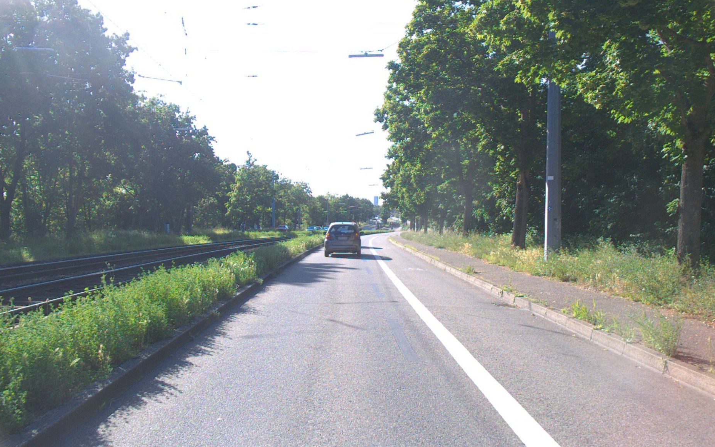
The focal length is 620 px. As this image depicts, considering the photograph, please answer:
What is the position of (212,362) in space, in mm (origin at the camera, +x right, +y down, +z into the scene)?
(-1566, 1424, 6718)

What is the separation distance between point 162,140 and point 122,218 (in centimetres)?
1624

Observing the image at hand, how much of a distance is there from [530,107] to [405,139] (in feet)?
33.4

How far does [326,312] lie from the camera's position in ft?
34.3

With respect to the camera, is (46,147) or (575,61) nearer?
(575,61)

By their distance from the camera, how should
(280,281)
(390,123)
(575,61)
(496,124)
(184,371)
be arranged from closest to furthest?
(184,371) < (575,61) < (280,281) < (496,124) < (390,123)

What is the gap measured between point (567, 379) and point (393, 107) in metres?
28.8

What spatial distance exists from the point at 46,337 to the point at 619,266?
469 inches

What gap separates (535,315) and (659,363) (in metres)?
3.81

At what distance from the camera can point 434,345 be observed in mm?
7669

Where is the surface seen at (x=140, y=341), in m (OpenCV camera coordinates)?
(-2.33, 1.20, 6.70)

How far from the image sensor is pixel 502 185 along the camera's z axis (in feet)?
128

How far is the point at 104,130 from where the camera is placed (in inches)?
1489

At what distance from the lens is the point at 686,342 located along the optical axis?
272 inches

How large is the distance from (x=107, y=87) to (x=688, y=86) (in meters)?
33.2

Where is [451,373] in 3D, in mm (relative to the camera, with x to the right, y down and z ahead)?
(947, 1446, 6282)

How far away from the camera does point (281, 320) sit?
9.65m

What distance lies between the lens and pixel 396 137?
34.6 metres

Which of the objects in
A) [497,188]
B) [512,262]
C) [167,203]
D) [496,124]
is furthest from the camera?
[167,203]

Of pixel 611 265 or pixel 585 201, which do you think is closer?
pixel 611 265

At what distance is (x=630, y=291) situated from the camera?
12.0 m

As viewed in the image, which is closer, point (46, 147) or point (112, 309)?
point (112, 309)

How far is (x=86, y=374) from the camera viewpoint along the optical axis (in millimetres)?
5369
